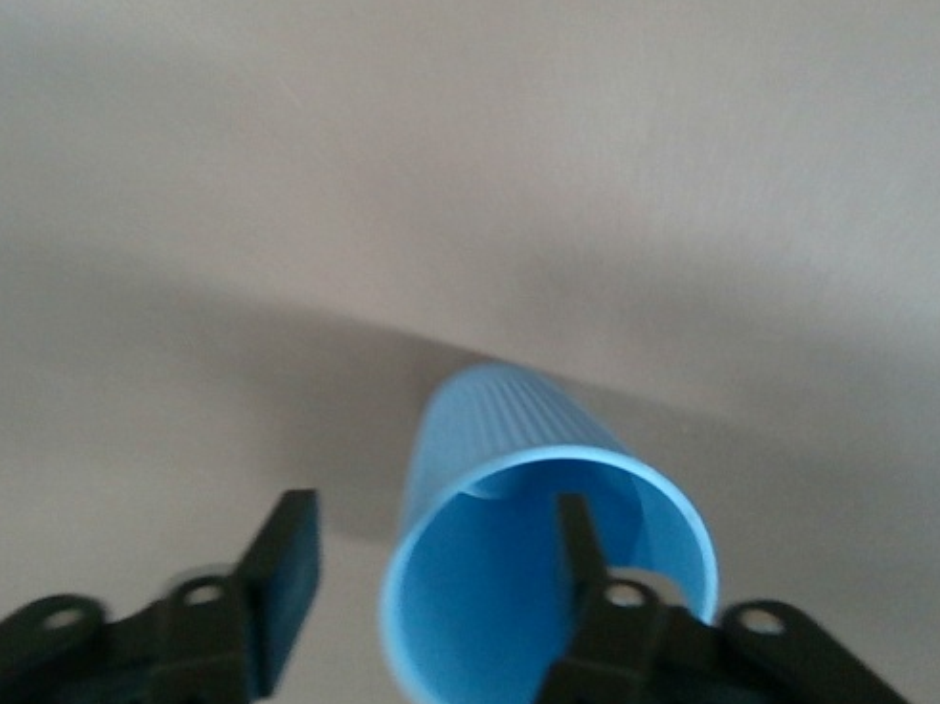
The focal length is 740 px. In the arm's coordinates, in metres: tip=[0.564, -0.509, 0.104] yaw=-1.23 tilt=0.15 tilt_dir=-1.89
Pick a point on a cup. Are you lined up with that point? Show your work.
Cup: at (512, 446)
Where the gripper would land: (423, 473)
Error right in the image ≈ 0.019 m
Error up in the image ≈ 0.022 m
Image right, in the arm's axes = (cos(yaw), sin(yaw)) = (cos(-1.23), sin(-1.23)) = (0.334, -0.942)
Image up, in the arm's axes = (-sin(yaw), cos(yaw)) = (0.942, 0.334)
Move = error right × image right + error up × image up = 0.019 × (0.334, -0.942) + 0.022 × (0.942, 0.334) = (0.027, -0.011) m
New position = tip + move = (0.564, -0.509) + (0.027, -0.011) = (0.591, -0.520) m
Length of the move = √(0.027² + (-0.011)²) = 0.029 m
Lined up (within 0.02 m)? 0.029 ≥ 0.02, so no
